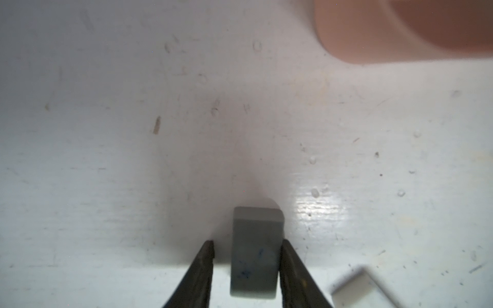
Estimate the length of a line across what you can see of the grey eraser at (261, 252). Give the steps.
Actual span ≈ 2.2 cm
Opposite edges: (232, 251), (280, 253)
Apparent span = sqrt((280 - 232)^2 + (253 - 251)^2) = 48 px
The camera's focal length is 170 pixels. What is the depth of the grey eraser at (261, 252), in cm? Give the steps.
Depth = focal length * actual span / apparent span = 170 * 2.2 / 48 = 7.8 cm
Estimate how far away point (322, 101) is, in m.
0.07
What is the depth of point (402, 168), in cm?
7.7
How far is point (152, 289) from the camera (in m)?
0.10
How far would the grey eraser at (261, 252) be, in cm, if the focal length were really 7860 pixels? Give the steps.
Depth = focal length * actual span / apparent span = 7860 * 2.2 / 48 = 360.2 cm
